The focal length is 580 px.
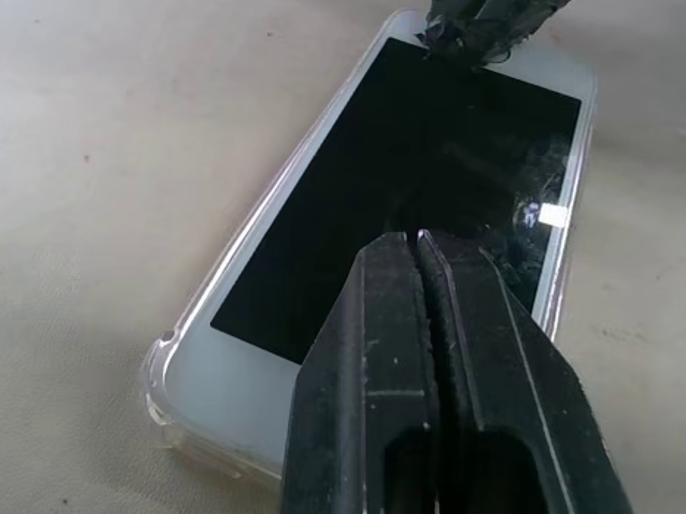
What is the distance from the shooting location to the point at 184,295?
108 mm

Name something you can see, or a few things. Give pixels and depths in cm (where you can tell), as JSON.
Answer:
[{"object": "white smartphone", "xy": [406, 188], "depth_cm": 12.6}, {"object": "clear plastic phone case", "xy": [159, 378]}]

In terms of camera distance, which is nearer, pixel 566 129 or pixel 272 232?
pixel 272 232

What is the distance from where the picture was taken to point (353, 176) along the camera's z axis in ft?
0.410

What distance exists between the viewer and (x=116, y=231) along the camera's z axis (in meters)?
0.116

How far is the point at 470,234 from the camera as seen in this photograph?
12.1cm

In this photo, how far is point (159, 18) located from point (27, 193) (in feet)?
0.223

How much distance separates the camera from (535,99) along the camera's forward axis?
141 millimetres

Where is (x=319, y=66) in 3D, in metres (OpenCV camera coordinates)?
(-0.006, -0.051, 0.153)

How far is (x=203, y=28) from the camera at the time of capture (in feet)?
0.522

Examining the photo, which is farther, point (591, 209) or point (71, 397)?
point (591, 209)

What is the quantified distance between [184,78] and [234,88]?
0.52 inches

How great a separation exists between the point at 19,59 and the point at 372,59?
8.9cm

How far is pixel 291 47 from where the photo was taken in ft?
0.515

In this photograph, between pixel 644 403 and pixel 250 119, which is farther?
pixel 250 119

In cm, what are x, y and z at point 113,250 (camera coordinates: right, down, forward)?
(-4.4, -0.1, 11.3)

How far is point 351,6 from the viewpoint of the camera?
0.561ft

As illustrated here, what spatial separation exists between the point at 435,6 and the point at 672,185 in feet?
0.238
